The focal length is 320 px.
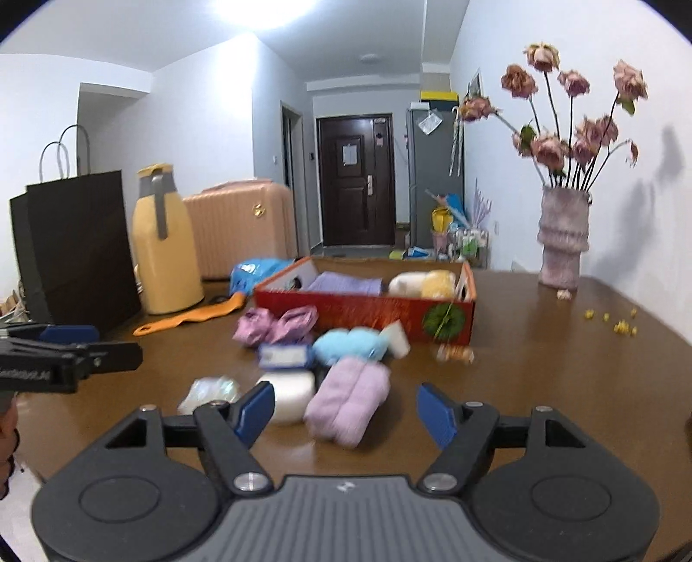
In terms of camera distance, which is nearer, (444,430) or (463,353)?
(444,430)

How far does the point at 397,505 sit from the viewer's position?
4.9 centimetres

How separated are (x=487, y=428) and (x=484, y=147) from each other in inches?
98.61

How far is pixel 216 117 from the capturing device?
8.445 ft

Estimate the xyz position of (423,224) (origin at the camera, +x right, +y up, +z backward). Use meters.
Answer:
(0.774, 0.901, -3.156)

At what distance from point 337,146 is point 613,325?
16.192 feet

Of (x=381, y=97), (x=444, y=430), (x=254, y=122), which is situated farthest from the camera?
(x=381, y=97)

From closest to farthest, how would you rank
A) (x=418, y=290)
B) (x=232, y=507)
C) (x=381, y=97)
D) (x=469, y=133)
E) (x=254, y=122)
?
(x=232, y=507), (x=418, y=290), (x=469, y=133), (x=254, y=122), (x=381, y=97)

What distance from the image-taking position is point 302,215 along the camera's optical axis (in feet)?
14.029

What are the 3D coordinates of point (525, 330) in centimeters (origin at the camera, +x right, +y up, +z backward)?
(28.6, -3.0, -46.2)

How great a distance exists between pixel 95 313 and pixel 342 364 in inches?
21.19

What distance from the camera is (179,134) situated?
2.673 metres

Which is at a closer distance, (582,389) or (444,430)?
(444,430)

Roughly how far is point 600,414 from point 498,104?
6.460ft

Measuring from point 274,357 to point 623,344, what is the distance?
53.7 cm

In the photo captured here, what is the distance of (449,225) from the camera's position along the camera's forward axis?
2447mm

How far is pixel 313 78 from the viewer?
3.806 metres

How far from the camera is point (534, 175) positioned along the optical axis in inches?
47.55

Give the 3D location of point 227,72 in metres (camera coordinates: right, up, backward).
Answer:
(-1.193, 2.382, -2.380)

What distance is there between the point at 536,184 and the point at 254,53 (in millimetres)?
2937

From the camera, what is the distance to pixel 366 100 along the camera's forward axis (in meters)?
4.185

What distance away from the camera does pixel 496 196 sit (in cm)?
185.2

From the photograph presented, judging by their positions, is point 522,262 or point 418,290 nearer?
point 418,290
